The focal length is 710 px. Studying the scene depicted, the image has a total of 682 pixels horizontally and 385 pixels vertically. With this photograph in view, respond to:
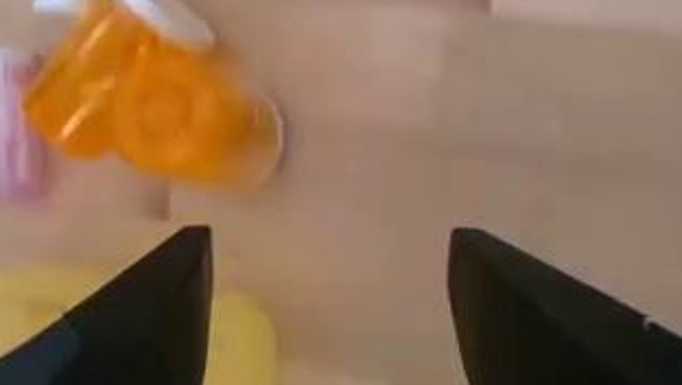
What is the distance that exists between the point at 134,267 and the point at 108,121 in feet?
0.592

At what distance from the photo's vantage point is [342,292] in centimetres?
27.9

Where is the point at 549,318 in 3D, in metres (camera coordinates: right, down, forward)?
(0.022, 0.013, 0.079)

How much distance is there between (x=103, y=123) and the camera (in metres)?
0.255

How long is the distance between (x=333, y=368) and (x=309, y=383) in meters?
0.012

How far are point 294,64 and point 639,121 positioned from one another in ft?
0.414

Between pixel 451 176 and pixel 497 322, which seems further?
pixel 451 176

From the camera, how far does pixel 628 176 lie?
260 millimetres

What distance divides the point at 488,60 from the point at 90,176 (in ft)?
0.540

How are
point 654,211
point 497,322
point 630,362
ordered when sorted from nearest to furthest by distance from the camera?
point 630,362 < point 497,322 < point 654,211

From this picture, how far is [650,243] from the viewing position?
26.0cm

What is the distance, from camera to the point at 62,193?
289 mm

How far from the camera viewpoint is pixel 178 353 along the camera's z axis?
0.081m

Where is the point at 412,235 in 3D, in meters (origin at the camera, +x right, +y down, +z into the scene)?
(0.026, 0.016, 0.273)

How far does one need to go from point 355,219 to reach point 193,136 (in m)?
0.077

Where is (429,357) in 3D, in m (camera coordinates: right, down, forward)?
(0.032, 0.061, 0.275)

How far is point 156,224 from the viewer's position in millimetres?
286

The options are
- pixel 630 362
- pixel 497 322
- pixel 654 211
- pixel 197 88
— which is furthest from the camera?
pixel 654 211

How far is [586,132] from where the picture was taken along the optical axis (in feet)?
0.856

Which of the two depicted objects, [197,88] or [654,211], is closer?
[197,88]

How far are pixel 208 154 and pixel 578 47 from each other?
0.448 ft

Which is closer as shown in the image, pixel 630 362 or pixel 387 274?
pixel 630 362

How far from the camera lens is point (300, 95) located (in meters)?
0.276
